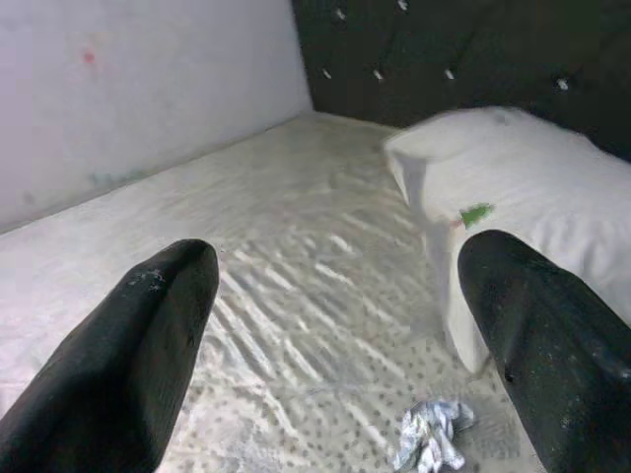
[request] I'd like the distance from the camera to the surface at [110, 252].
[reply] 36.5 inches.
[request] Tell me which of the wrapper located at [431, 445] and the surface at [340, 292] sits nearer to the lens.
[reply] The wrapper located at [431, 445].
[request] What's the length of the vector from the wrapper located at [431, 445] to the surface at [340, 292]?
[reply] 11.9 inches.
